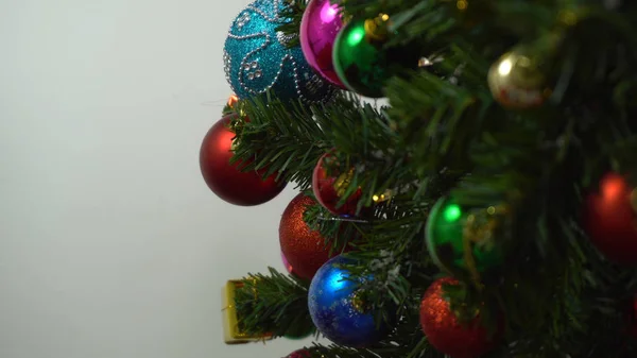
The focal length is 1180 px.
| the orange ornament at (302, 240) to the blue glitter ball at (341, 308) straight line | 10 cm |
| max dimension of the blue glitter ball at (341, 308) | 6 cm |
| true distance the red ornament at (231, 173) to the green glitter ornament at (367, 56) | 22 cm |
